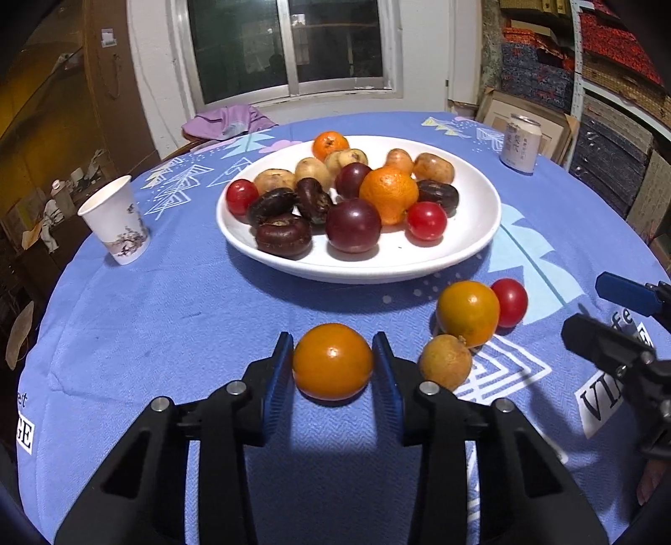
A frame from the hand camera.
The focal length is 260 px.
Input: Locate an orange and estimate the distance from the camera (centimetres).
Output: 332,362, 10.5 cm
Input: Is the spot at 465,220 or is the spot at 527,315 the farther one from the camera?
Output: The spot at 465,220
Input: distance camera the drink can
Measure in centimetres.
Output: 27.6 cm
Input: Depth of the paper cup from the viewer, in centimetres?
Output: 19.0 cm
